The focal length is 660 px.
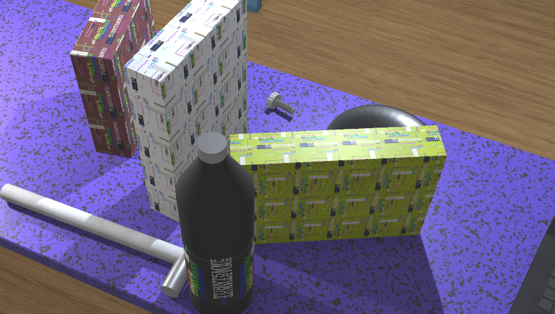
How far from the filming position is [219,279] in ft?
2.65

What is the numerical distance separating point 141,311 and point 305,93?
0.75 m

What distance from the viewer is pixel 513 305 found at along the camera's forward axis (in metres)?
0.91

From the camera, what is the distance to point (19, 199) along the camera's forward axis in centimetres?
97.9

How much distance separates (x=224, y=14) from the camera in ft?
2.79

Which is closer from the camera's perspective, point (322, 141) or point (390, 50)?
point (322, 141)

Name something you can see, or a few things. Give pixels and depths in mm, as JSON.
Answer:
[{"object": "box", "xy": [188, 91], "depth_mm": 839}, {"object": "bolt", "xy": [277, 102], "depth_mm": 1129}, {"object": "bottle", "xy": [217, 228], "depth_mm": 722}]

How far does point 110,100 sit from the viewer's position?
0.97 metres

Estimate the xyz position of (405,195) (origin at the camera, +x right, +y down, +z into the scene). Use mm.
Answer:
(175, 53, 906)

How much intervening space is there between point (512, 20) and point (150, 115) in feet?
6.20

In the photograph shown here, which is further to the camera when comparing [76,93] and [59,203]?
[76,93]

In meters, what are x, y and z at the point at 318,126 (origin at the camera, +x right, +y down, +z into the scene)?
(0.069, -0.051, 1.121)

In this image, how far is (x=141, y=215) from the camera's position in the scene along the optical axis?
993 millimetres

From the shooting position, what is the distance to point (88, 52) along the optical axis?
0.91 meters

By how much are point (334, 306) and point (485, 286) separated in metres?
0.22

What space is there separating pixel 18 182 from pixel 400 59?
1.49 m

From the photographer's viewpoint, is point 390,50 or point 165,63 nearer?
point 165,63

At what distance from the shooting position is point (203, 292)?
0.84 m
